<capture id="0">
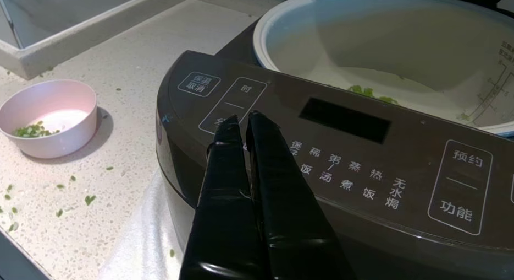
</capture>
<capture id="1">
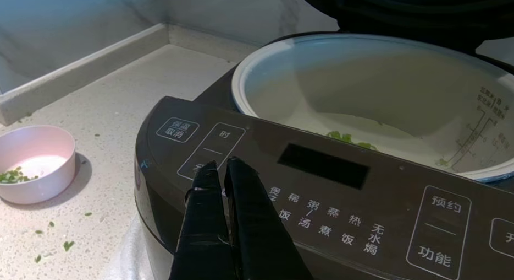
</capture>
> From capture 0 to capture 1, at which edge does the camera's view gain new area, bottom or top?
Top.
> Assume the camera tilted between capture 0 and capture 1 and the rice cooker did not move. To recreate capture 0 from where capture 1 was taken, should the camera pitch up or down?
Down.
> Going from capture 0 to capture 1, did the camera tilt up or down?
Up.
